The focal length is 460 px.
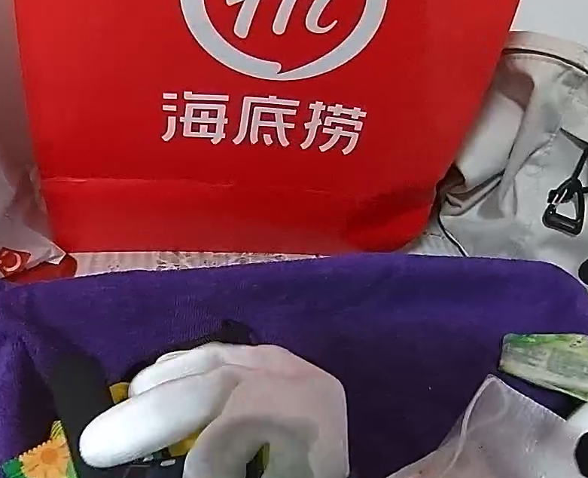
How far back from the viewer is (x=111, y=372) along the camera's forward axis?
0.613 feet

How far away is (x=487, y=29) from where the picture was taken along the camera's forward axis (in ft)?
0.66

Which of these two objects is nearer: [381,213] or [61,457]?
[61,457]

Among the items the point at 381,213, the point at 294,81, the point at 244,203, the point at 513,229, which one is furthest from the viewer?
the point at 513,229

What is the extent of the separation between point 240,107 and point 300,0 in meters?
0.06

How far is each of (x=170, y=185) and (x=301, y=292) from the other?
0.283 ft

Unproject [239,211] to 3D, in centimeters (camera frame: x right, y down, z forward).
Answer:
(-2.9, -1.5, 24.9)

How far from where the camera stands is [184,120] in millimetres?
209

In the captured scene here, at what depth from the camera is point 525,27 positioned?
33.4cm

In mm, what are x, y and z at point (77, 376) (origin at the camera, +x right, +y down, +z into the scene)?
(-77, 46, 145)

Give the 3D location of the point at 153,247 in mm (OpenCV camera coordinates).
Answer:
(-80, 3, 259)

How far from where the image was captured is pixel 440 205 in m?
0.35

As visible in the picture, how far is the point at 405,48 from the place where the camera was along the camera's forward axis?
202mm

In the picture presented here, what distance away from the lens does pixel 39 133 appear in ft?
0.65

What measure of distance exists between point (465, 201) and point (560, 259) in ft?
0.27

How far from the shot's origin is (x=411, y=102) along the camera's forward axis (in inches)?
8.76

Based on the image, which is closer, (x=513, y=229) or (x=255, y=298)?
(x=255, y=298)

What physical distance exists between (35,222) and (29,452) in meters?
0.16

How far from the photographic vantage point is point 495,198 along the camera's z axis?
0.30 m

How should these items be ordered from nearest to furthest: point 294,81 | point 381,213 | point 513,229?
1. point 294,81
2. point 381,213
3. point 513,229

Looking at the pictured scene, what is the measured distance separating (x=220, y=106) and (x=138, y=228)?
3.39 inches

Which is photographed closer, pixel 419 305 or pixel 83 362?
pixel 83 362

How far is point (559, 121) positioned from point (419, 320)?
166 mm
